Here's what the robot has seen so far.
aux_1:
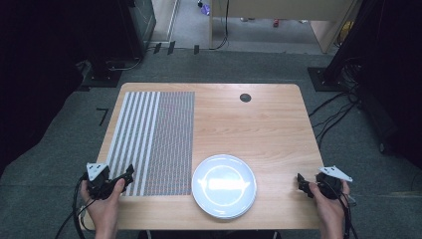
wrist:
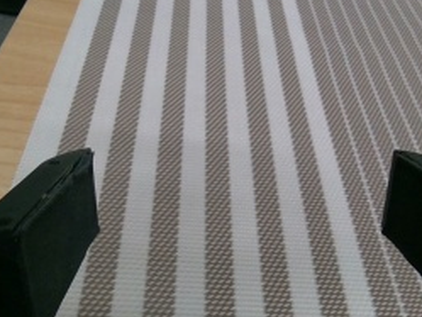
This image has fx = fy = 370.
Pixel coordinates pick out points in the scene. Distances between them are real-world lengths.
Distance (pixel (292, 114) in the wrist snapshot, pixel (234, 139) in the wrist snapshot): 40 mm
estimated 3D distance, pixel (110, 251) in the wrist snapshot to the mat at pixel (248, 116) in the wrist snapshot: 98 mm
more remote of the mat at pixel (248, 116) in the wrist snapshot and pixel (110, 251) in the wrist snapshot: the mat at pixel (248, 116) in the wrist snapshot
